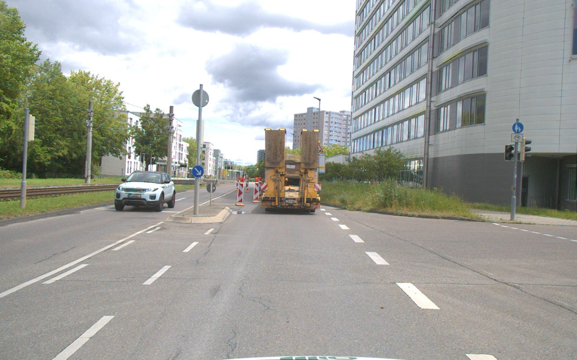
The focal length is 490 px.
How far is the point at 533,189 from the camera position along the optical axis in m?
33.4

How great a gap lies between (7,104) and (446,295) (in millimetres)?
47829

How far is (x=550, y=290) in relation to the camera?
7135mm

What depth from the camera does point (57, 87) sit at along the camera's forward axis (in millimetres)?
68869

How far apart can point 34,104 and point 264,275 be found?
2678 inches

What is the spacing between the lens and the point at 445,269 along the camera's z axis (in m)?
8.59

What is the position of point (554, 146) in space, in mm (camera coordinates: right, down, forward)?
(16346, -1845, 30293)

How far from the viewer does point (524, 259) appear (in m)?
9.75

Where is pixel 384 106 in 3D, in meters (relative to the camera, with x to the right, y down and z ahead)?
(11.36, -8.32, 60.37)

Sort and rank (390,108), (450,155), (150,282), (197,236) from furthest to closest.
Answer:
(390,108) > (450,155) > (197,236) > (150,282)

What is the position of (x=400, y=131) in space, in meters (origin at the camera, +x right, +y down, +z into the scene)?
(11.67, -4.68, 52.66)

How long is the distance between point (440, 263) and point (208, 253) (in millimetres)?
4524

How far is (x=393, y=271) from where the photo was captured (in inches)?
325

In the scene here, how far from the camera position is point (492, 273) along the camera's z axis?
8262 mm

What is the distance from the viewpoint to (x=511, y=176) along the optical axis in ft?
106

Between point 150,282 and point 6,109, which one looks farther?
point 6,109

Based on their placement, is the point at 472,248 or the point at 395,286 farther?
the point at 472,248

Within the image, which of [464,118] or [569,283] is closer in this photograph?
[569,283]

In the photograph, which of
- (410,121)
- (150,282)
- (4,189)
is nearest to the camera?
(150,282)

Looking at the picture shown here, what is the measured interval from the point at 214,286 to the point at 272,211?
50.5 feet

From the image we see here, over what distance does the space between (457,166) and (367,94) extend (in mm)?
35061

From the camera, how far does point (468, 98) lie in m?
36.1

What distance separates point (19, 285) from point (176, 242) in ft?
15.6
